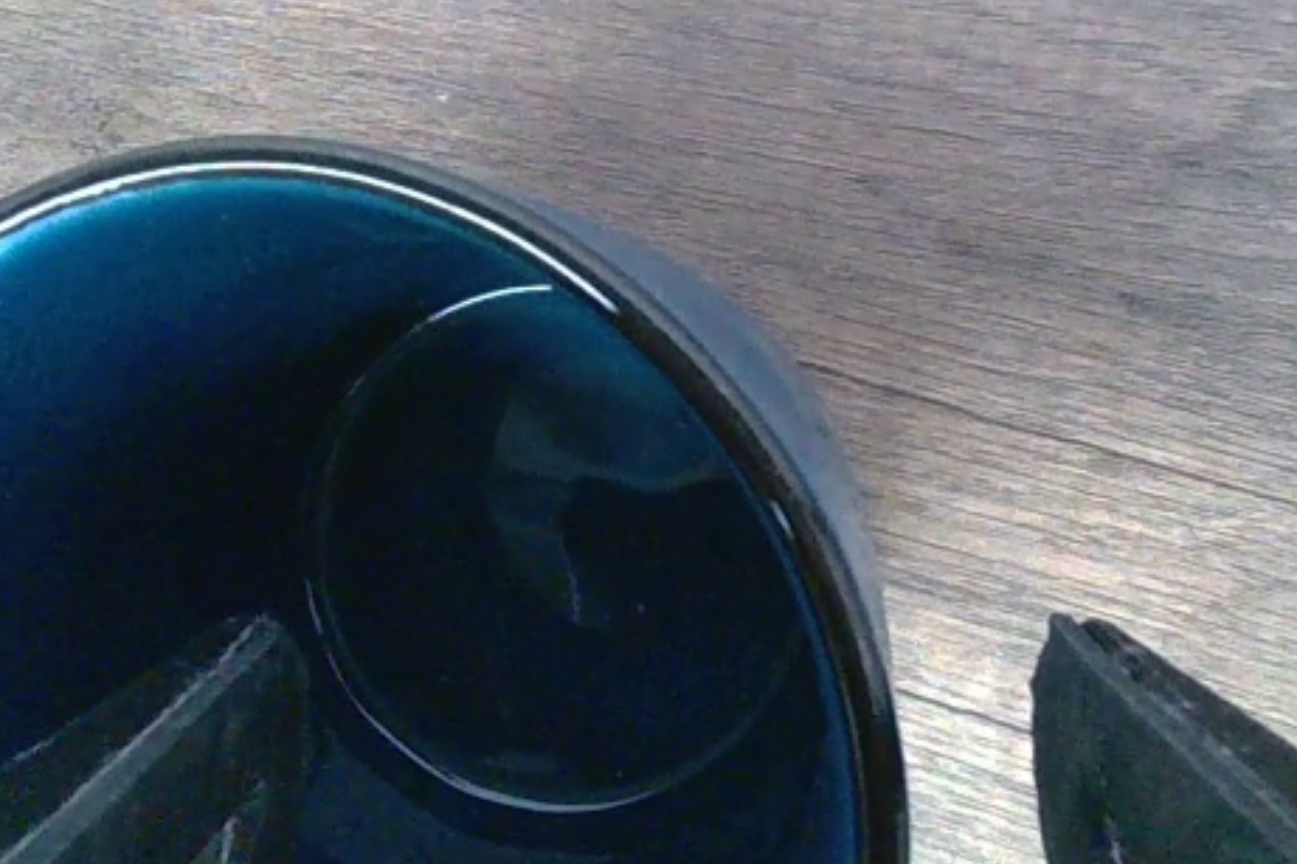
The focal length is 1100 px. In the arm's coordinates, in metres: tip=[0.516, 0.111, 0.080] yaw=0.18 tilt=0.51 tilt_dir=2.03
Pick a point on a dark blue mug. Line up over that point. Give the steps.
Dark blue mug: pixel (372, 401)
Where the gripper would land: (728, 571)
Gap right in the image: about -0.049 m
Gap up in the image: about 0.021 m
Image right, in the arm's axes = (cos(yaw), sin(yaw)) = (cos(0.18), sin(0.18)) = (0.984, 0.179)
Image up, in the arm's axes = (-sin(yaw), cos(yaw)) = (-0.179, 0.984)
Move = gap right * image right + gap up * image up = -0.049 * (0.984, 0.179) + 0.021 * (-0.179, 0.984) = (-0.052, 0.012) m
Goal = tip + move = (0.516, 0.111) + (-0.052, 0.012) = (0.464, 0.123) m
Length of the move = sqrt((-0.052)^2 + 0.012^2) = 0.053 m
Lined up already (within 0.02 m)? 0.053 >= 0.02, so no
